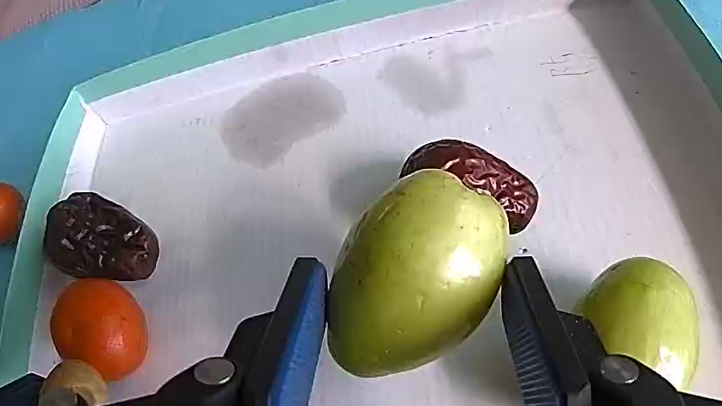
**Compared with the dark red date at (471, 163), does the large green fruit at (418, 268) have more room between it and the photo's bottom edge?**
No

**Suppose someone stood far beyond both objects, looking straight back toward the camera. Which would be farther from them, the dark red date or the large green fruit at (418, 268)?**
The large green fruit

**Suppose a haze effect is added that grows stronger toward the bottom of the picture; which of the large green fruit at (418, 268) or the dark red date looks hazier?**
The large green fruit

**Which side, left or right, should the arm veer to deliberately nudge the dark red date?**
Right

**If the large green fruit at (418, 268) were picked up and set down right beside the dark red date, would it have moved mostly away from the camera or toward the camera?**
Away from the camera

